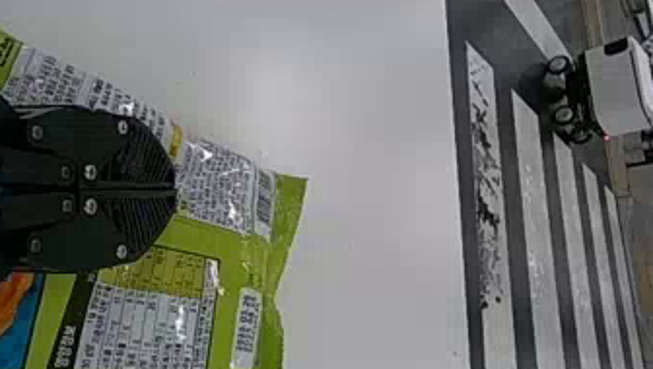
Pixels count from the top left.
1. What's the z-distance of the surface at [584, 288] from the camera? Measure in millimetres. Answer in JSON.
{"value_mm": 3711}
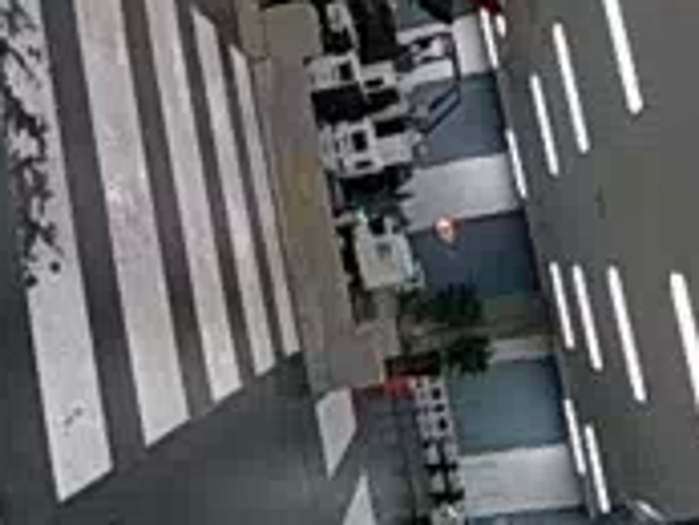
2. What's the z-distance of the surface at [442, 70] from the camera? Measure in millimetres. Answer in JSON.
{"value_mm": 14364}
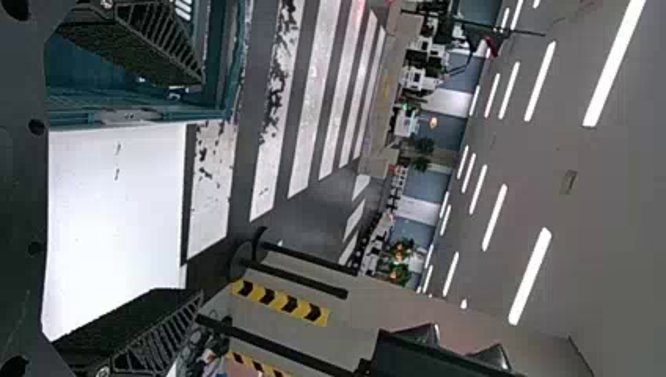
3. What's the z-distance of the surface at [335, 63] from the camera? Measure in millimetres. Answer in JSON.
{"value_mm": 3699}
